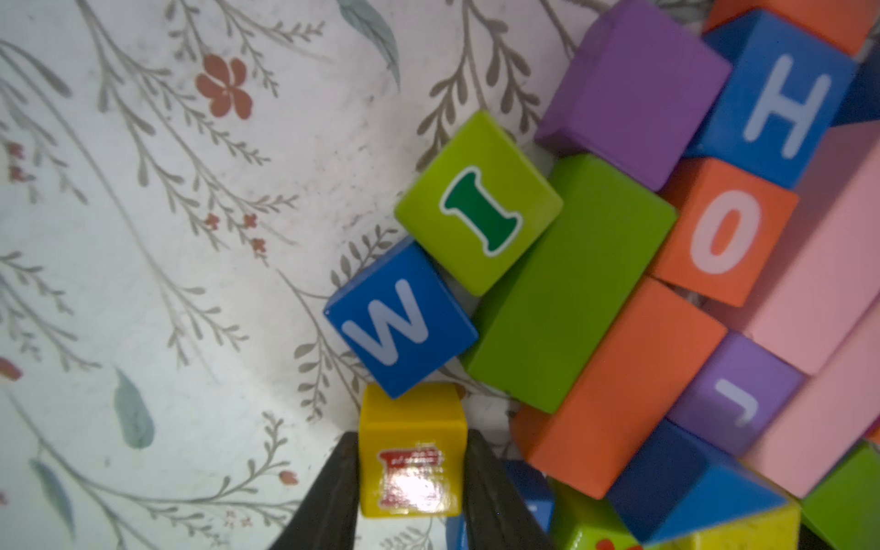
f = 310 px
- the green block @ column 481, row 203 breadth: 2.8 cm
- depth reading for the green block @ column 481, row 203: 6.8 cm
